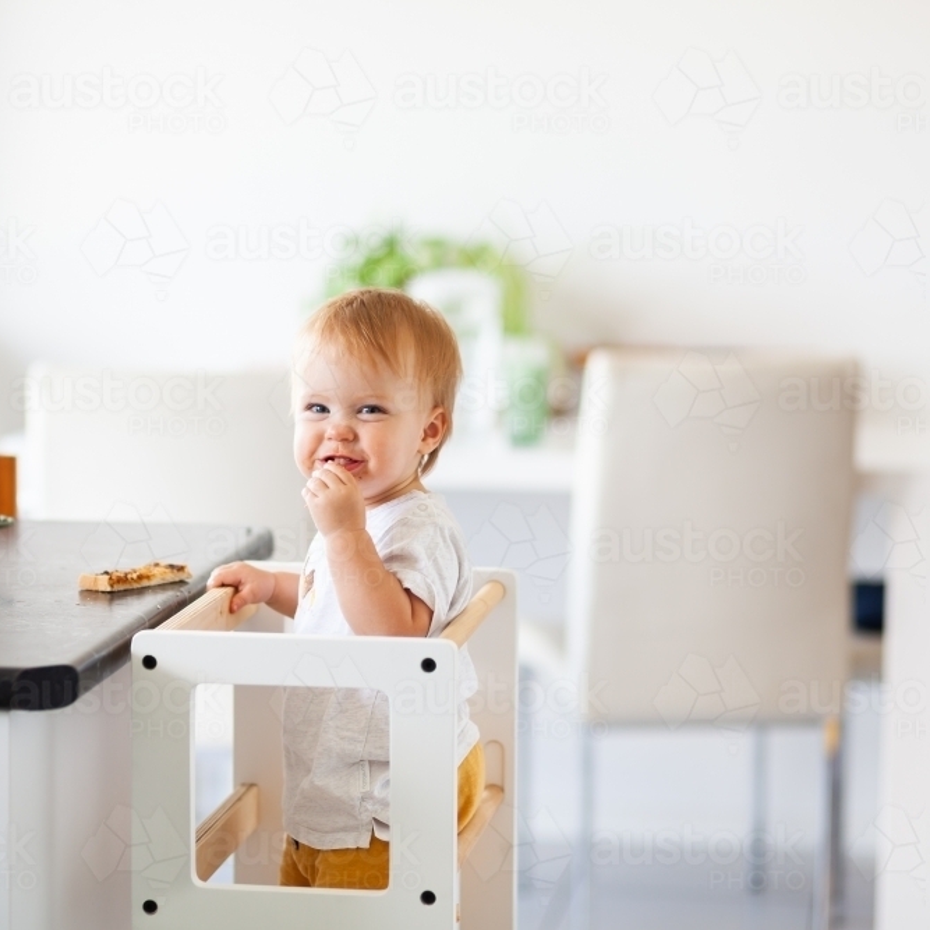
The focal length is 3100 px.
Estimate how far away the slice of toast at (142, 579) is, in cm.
276.0
